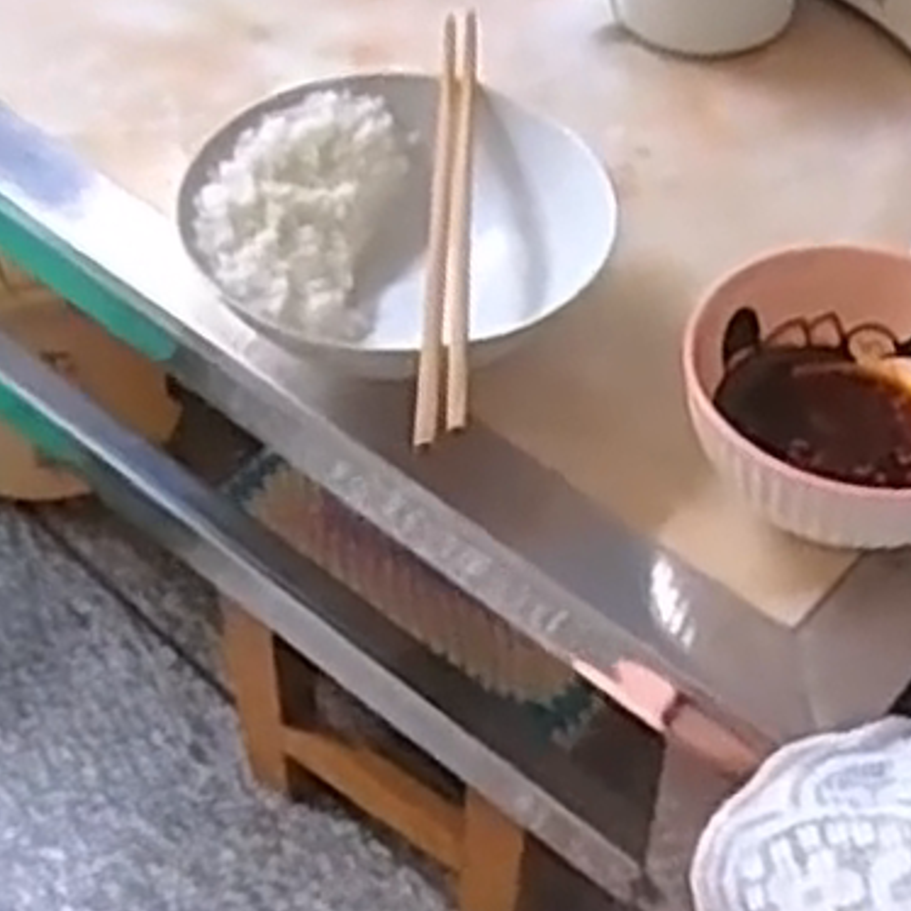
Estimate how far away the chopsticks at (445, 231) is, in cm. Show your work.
Edges: (454, 12), (440, 436)
Actual span: about 15.0 cm
Span in pixels = sqrt((454 - 440)^2 + (436 - 12)^2) = 424 px
Focal length: about 1700 px
Depth = focal length * actual span / span in pixels = 1700 * 15.0 / 424 = 60.1 cm
